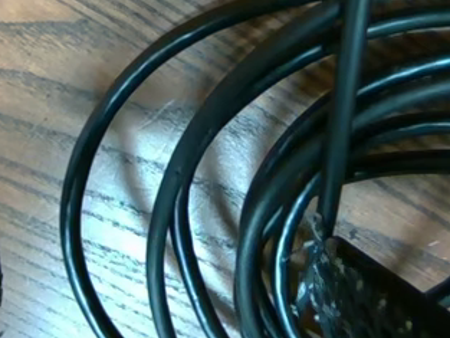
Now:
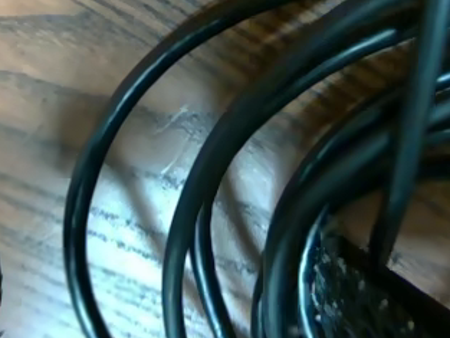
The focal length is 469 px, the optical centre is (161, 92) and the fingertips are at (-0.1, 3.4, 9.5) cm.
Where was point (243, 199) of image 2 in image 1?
[223, 182]
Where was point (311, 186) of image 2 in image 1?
[272, 178]
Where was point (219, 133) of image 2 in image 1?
[193, 128]
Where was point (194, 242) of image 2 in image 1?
[174, 224]
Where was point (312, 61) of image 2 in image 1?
[268, 68]
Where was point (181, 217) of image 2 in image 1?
[162, 204]
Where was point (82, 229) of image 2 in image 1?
[77, 216]
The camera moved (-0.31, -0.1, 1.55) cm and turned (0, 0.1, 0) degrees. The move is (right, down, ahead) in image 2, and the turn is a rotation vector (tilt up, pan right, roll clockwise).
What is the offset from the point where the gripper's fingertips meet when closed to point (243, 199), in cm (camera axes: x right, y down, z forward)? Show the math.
Same point in image 1: (223, 182)
Lens distortion: small
Corrected for the turn = (223, 182) rotated by (0, -0.1, 0) degrees = (222, 182)
Shift in x = 222 − 243 = -21 px
Pixels from centre = 222 − 161 = 61 px
Depth = (focal length × move right − pixels from centre × move ahead) ÷ shift = (469 × (-0.31) − 61 × 1.55) ÷ (-21) = (-145.39 − 94.55) ÷ (-21) = -239.94 ÷ (-21) = 11.4 cm
Right of the camera = (x − centre x) × depth ÷ focal length = (243 − 161) × 11.4 ÷ 469 = 2.0 cm
Down from the camera = (y − centre y) × depth ÷ focal length = (199 − 92) × 11.4 ÷ 469 = 2.6 cm
Offset = (right, down, depth) − fingertips = (2.0, 2.6, 11.4) − (-0.1, 3.4, 9.5) = (2.1, -0.8, 1.9) cm
Between the fingers? no
